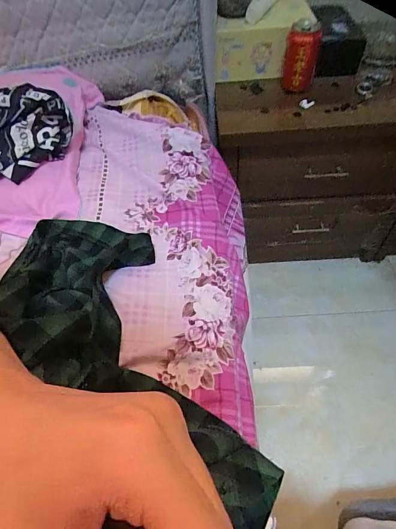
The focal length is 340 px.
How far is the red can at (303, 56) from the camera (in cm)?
68.4
